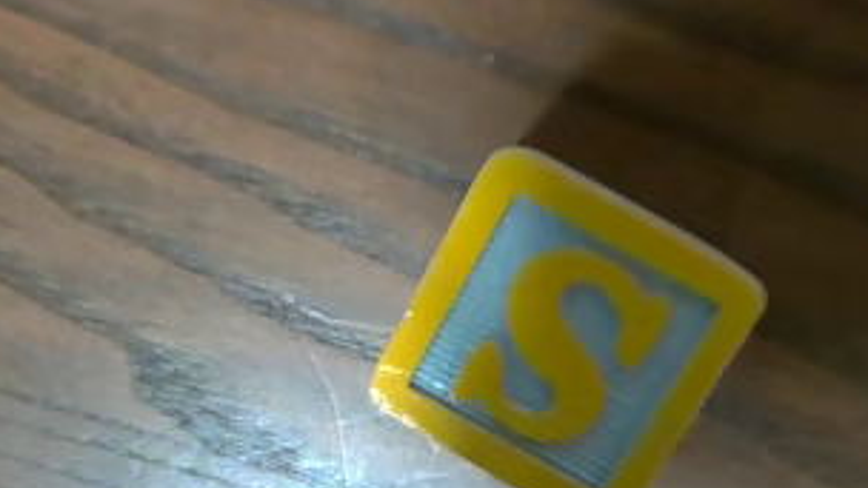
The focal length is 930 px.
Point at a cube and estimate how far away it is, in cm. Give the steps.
Position in the image: (583, 315)
Opposite edges: (433, 264), (696, 414)
Size in the image = sqrt((696 - 433)^2 + (414 - 264)^2) = 303 px
Real size: about 3.0 cm
Depth = focal length * real size / size in the image = 930 * 3.0 / 303 = 9.2 cm
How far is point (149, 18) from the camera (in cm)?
12.2
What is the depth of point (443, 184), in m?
0.120
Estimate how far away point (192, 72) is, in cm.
12.3
